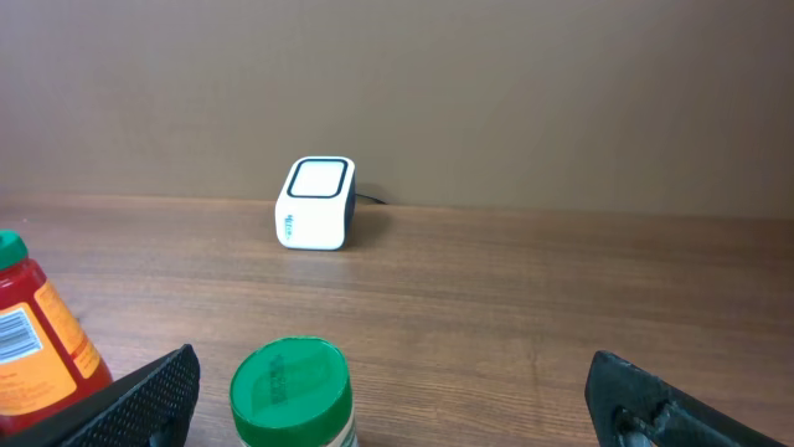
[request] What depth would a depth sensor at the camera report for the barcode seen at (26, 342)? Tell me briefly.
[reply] I'd estimate 23.7 cm.
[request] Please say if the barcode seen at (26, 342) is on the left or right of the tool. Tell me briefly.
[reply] I'd say left.
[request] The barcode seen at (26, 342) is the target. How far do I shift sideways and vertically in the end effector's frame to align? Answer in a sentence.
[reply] Move the gripper 21.9 cm to the left and 9.2 cm down.
